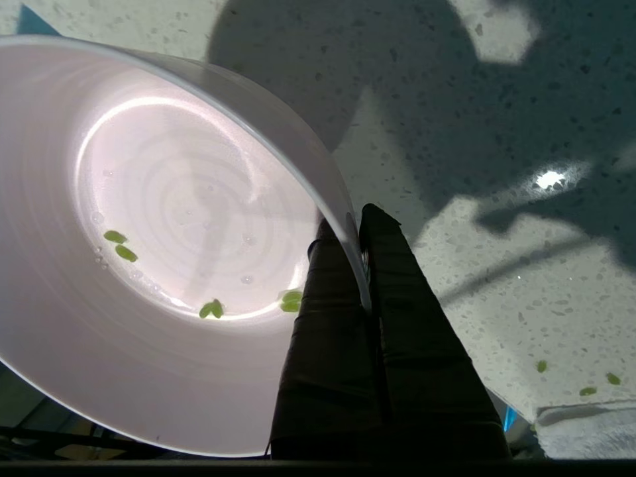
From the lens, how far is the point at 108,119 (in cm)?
12.8

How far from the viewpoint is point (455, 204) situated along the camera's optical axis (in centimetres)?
18.5

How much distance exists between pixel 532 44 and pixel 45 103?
0.503 feet

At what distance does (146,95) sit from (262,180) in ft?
0.132

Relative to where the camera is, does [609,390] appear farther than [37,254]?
Yes

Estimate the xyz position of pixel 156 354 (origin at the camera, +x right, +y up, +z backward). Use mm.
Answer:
(-58, -41, -152)

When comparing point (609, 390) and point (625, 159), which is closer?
point (625, 159)

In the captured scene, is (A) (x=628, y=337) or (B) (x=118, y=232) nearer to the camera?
(B) (x=118, y=232)

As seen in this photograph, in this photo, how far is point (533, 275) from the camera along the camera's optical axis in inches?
7.54

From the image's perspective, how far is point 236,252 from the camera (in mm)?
144

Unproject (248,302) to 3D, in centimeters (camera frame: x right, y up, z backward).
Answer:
(-2.5, -2.3, -15.3)

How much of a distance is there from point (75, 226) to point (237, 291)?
5.8 cm

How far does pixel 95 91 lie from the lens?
0.397 feet

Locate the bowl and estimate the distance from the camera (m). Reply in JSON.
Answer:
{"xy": [100, 277], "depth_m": 0.150}

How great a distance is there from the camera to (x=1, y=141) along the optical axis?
11.9cm

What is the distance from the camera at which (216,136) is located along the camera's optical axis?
0.413ft

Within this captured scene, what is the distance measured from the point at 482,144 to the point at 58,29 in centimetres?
19.1

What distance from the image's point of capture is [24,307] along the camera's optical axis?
0.136 m
